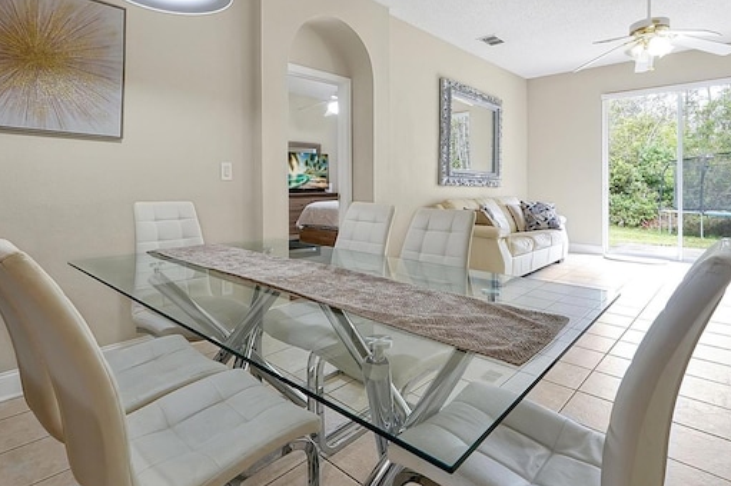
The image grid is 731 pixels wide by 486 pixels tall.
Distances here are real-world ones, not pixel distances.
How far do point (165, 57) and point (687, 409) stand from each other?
351 centimetres

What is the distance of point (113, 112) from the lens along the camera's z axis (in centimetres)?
253

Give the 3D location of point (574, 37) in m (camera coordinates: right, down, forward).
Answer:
(2.37, -2.33, 4.86)

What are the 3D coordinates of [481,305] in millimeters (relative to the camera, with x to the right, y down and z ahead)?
(385, 205, 1442)

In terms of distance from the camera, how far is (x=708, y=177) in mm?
5403

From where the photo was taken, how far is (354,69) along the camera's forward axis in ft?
13.4

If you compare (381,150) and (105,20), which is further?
(381,150)

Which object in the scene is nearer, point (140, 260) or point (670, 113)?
point (140, 260)

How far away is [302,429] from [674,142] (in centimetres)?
642

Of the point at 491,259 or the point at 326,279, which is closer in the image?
the point at 326,279

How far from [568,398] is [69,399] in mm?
2172

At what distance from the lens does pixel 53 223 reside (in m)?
2.37

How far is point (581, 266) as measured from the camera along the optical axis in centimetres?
555

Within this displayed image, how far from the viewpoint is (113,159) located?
2568 millimetres

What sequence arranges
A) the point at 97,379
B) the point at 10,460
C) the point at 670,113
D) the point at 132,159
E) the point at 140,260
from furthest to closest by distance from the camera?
the point at 670,113 > the point at 132,159 > the point at 140,260 > the point at 10,460 > the point at 97,379

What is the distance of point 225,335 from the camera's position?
56.2 inches

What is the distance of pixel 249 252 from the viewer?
2377mm

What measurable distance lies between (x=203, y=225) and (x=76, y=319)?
2343 millimetres

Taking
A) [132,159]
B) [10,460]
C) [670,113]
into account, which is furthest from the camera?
[670,113]

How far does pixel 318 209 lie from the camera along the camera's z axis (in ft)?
19.9

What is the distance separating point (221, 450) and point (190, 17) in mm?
2793

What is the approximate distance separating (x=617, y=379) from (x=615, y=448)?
1.97 metres

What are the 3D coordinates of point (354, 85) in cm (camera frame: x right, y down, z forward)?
(-11, -151, 411)
